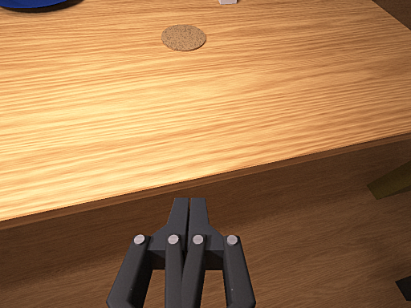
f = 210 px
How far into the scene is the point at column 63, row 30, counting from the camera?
The camera is 42.1 centimetres from the point at column 63, row 30.
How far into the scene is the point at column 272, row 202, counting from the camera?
The camera is 108.4 centimetres from the point at column 272, row 202.
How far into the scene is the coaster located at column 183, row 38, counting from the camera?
The camera is 42.3 centimetres from the coaster located at column 183, row 38.
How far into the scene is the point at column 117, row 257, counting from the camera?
The camera is 91.6 centimetres from the point at column 117, row 257.
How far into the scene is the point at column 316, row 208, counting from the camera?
The camera is 108.0 centimetres from the point at column 316, row 208.
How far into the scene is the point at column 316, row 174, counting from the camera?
The camera is 118.2 centimetres from the point at column 316, row 174.
